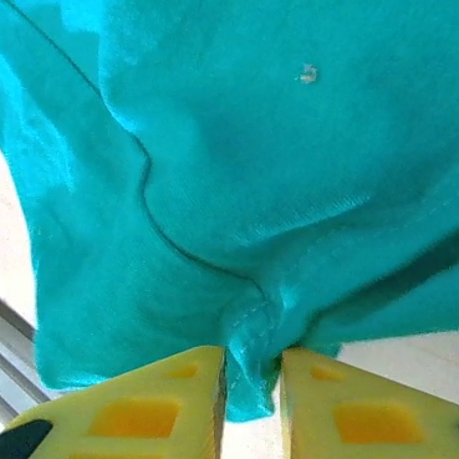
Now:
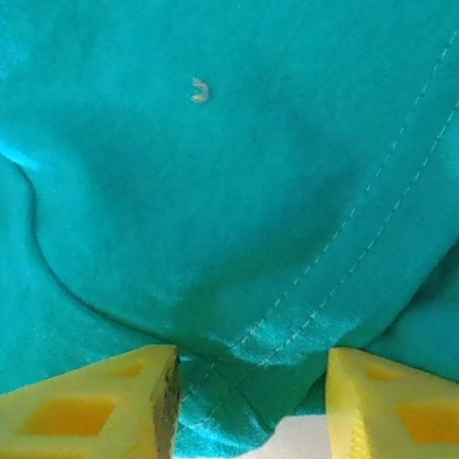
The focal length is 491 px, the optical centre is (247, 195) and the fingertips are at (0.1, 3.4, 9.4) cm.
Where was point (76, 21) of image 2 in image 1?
[201, 14]
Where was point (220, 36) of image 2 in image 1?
[332, 27]
